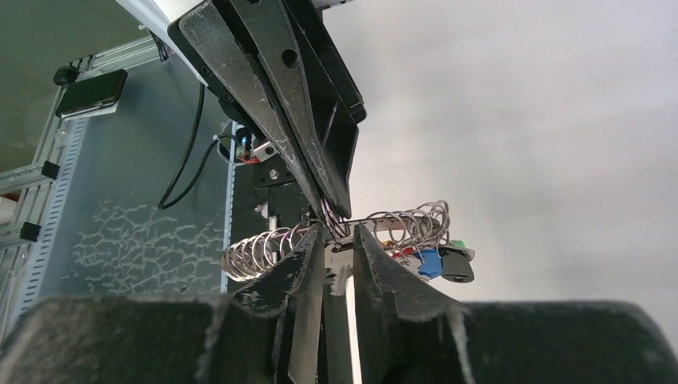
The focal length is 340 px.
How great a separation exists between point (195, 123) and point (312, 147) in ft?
1.624

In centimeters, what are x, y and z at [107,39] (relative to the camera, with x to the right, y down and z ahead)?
(-54.8, -35.6, 79.4)

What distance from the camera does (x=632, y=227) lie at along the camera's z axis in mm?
353

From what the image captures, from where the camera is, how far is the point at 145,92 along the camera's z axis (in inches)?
26.39

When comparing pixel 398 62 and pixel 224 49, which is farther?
pixel 398 62

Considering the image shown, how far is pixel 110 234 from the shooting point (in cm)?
54.7

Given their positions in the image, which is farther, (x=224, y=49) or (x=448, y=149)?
(x=448, y=149)

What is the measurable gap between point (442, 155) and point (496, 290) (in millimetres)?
176

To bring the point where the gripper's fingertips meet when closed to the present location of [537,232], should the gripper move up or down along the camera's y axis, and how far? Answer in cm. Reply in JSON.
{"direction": "down", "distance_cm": 2.7}

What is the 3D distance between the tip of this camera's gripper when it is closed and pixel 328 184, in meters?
0.023

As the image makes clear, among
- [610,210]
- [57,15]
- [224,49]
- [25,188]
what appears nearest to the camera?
[224,49]

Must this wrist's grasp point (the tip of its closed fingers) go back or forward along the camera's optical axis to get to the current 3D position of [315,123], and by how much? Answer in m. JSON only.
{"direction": "forward", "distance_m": 0.032}

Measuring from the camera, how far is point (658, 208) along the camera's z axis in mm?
353

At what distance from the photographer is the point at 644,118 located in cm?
39.2

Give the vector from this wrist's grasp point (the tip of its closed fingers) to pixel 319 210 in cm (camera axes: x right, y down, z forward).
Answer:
(-0.8, -0.9, 0.9)

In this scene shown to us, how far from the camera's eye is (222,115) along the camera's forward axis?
0.582 meters

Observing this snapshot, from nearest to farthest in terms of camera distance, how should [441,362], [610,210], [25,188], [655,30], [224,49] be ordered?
[441,362] → [224,49] → [610,210] → [655,30] → [25,188]

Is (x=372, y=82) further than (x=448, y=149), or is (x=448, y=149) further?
(x=372, y=82)

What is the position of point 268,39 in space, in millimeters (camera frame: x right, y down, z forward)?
(-35, -73, 164)

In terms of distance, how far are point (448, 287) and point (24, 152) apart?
93.8cm

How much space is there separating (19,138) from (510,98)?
1.035m

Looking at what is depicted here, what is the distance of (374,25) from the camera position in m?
0.573

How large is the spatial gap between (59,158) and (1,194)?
0.424ft

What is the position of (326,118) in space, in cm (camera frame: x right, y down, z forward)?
(-0.9, -4.0, 19.0)

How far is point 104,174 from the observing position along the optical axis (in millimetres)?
608

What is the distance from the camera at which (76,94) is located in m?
0.711

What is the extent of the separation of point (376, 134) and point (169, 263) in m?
0.348
